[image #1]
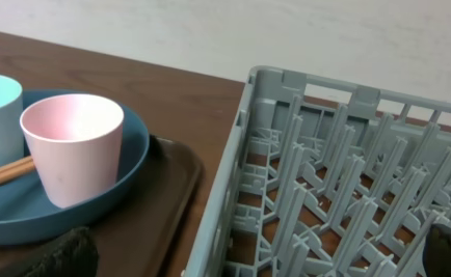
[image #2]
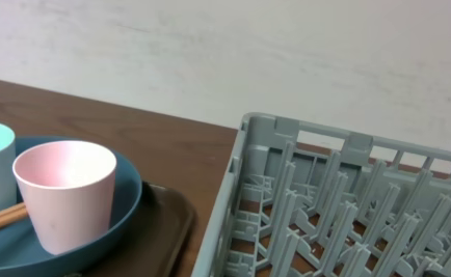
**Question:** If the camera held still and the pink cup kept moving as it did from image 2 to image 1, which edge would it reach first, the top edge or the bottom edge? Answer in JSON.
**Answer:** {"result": "the top edge"}

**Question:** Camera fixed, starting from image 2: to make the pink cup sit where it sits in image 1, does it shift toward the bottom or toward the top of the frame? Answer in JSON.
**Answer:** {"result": "toward the top"}

